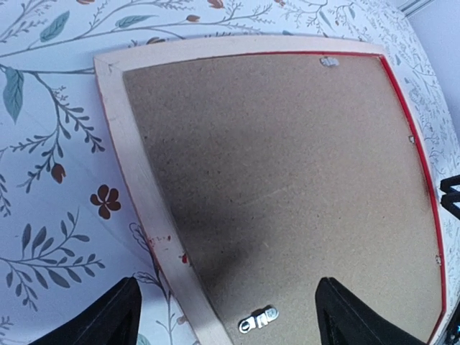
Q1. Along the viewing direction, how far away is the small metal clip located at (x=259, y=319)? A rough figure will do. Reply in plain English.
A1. The small metal clip located at (x=259, y=319) lies at roughly 12cm from the camera.

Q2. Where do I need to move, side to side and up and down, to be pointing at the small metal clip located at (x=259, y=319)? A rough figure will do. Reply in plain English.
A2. Depth aside, aligning with the small metal clip located at (x=259, y=319) needs a move of 2cm right and 4cm down.

